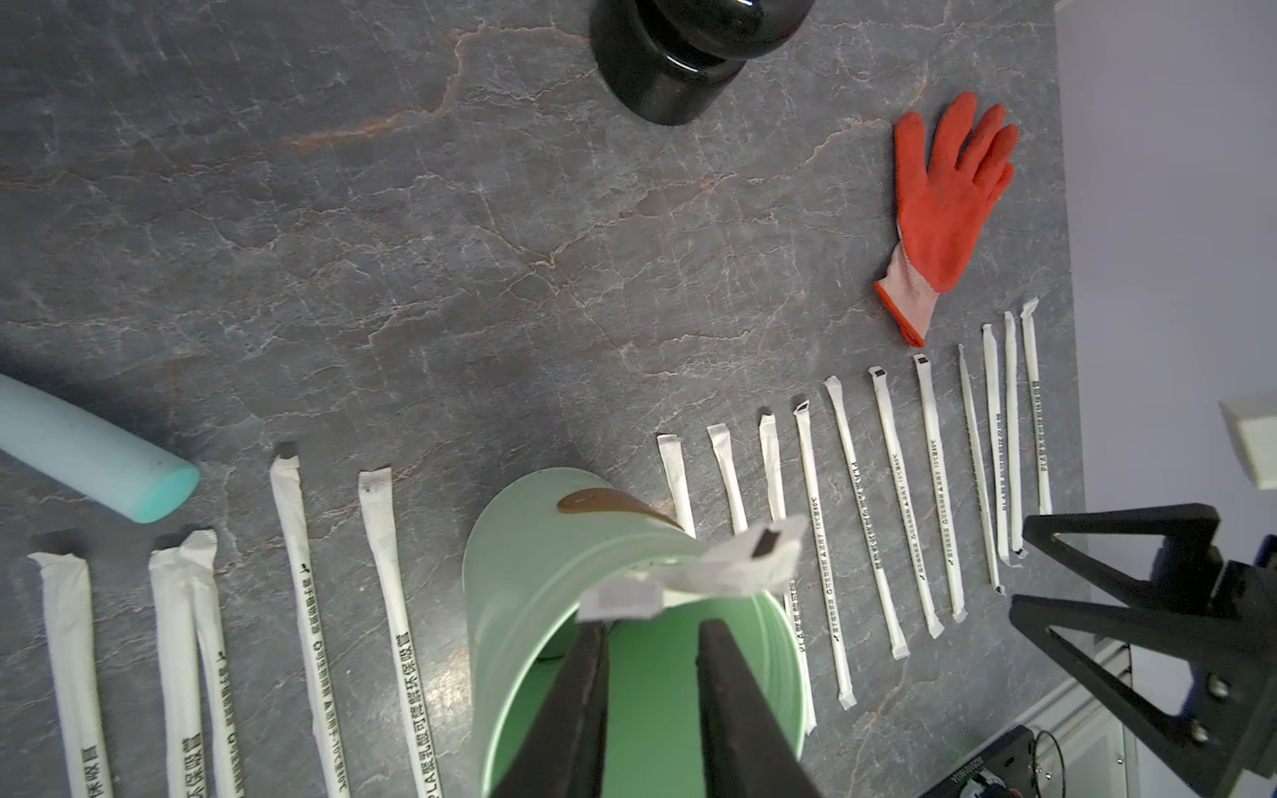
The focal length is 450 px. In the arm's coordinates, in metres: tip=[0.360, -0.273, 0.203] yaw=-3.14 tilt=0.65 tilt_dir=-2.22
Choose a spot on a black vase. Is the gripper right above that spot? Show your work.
Black vase: pixel (671, 48)
Spot straight below the gripper: (514, 495)
Error right in the picture ≈ 0.070 m
Error up in the picture ≈ 0.227 m
Picture right, in the arm's axes = (cos(yaw), sin(yaw)) = (cos(-3.14), sin(-3.14)) = (-1.000, -0.002)
Picture up, in the arm's axes = (-sin(yaw), cos(yaw)) = (0.002, -1.000)
Move = error right * picture right + error up * picture up = 0.070 * (-1.000, -0.002) + 0.227 * (0.002, -1.000) = (-0.070, -0.227) m
New position = tip + move = (0.360, -0.273) + (-0.070, -0.227) = (0.290, -0.500) m
Distance to move = sqrt((-0.070)^2 + (-0.227)^2) = 0.238 m
Lined up (within 0.02 m)? 0.238 >= 0.02, so no
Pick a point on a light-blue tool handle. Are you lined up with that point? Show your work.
Light-blue tool handle: pixel (130, 486)
Spot straight below the gripper: (514, 495)
Error right in the picture ≈ -0.150 m
Error up in the picture ≈ 0.019 m
Picture right, in the arm's axes = (cos(yaw), sin(yaw)) = (cos(-3.14), sin(-3.14)) = (-1.000, -0.002)
Picture up, in the arm's axes = (-sin(yaw), cos(yaw)) = (0.002, -1.000)
Move = error right * picture right + error up * picture up = -0.150 * (-1.000, -0.002) + 0.019 * (0.002, -1.000) = (0.150, -0.019) m
New position = tip + move = (0.360, -0.273) + (0.150, -0.019) = (0.510, -0.292) m
Distance to move = sqrt(0.150^2 + (-0.019)^2) = 0.151 m
Lined up (within 0.02 m)? 0.151 >= 0.02, so no
